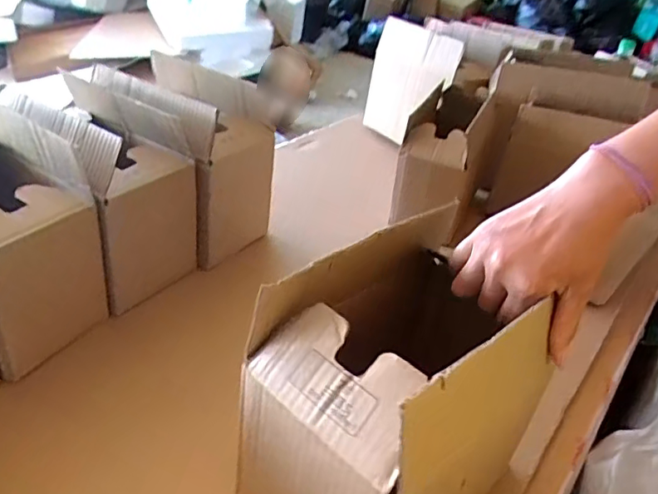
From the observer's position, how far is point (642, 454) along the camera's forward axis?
3.095 ft

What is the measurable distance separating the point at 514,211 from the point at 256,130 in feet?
1.394

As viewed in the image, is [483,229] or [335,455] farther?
[483,229]

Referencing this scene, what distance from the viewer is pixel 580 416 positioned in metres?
0.594

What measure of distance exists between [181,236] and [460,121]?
1.867 ft

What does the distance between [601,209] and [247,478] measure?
12.43 inches

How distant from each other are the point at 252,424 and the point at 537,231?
0.772ft

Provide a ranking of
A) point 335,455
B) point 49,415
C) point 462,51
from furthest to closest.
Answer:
1. point 462,51
2. point 49,415
3. point 335,455

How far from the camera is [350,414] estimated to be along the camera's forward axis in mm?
325

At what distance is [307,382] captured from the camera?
343 mm

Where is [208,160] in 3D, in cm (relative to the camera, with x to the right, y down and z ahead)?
(-14.5, -10.3, 65.6)

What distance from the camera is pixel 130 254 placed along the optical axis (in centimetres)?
64.4

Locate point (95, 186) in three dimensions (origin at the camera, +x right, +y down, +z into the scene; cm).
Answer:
(-24.0, -6.2, 55.7)

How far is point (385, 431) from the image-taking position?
0.314 m

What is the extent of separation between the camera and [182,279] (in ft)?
2.406

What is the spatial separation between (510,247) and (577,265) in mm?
46

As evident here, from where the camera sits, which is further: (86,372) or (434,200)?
(434,200)

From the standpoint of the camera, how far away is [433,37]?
1061 mm

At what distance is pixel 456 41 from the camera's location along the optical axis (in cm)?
99.9

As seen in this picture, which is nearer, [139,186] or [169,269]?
[139,186]

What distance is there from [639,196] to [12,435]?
22.71 inches

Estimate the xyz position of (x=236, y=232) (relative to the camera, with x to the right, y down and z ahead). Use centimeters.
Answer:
(-13.0, -2.0, 76.7)

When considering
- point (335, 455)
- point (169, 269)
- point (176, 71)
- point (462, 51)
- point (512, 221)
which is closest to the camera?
point (335, 455)
